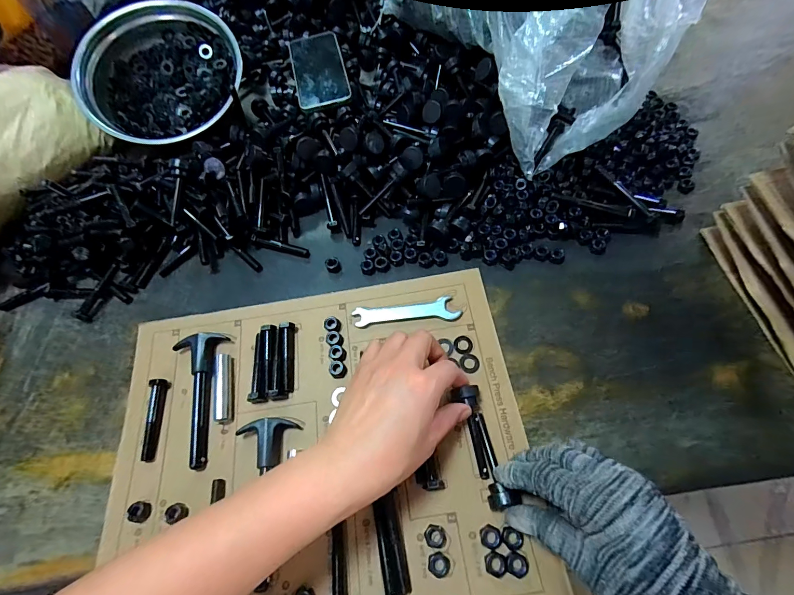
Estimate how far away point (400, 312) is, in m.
0.400
